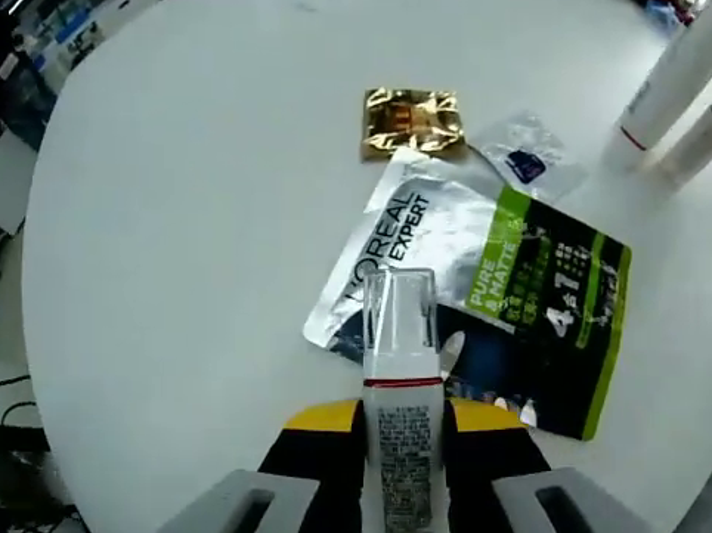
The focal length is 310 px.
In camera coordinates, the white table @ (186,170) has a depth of 19.0 cm.
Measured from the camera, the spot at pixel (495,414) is 8.4 cm away.
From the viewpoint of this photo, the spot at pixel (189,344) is 15.0 cm away.
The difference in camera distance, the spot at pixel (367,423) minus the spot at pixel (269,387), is -4.0 cm.
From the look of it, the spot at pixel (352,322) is 14.4 cm from the camera.
